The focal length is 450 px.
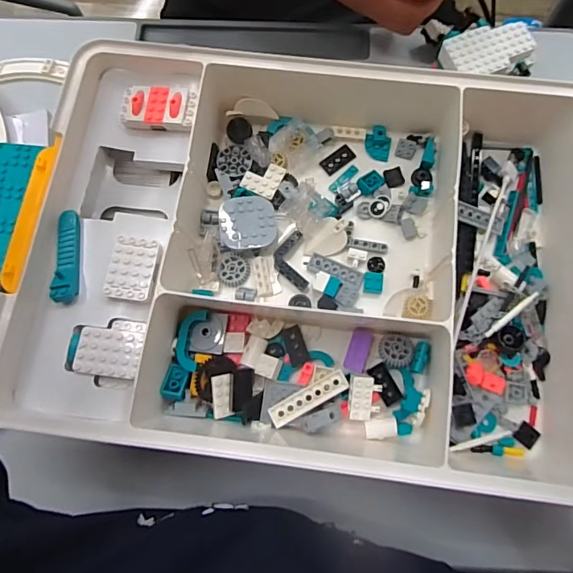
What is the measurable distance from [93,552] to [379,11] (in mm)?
443

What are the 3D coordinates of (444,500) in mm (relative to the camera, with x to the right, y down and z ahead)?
(127, 171, 365)

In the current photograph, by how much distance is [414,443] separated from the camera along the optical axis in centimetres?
35.5

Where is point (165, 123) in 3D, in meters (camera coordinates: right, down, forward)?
(-0.097, -0.132, 0.365)

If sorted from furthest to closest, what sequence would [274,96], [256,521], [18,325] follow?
[274,96] → [18,325] → [256,521]

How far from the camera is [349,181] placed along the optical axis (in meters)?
0.401

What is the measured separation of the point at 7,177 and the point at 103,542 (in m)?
0.332

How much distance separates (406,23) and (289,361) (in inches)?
12.60

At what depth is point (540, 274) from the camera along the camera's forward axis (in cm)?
37.0

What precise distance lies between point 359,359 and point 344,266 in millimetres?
79

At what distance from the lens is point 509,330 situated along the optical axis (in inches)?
13.86

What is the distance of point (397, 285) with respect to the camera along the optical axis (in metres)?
0.380

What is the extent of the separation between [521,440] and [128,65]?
44.7 cm

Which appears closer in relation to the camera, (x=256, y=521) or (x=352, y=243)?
(x=256, y=521)

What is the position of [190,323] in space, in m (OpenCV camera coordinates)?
(-0.076, 0.029, 0.370)

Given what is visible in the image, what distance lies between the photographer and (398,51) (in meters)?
0.446

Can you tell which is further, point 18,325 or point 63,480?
point 63,480

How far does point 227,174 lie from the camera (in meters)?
0.401

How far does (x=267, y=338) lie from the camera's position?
370 mm

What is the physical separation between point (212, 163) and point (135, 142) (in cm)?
6.5

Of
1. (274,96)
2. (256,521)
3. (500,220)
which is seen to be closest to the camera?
(256,521)

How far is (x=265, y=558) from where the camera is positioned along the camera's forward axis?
0.891ft

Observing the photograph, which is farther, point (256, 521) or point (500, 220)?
point (500, 220)
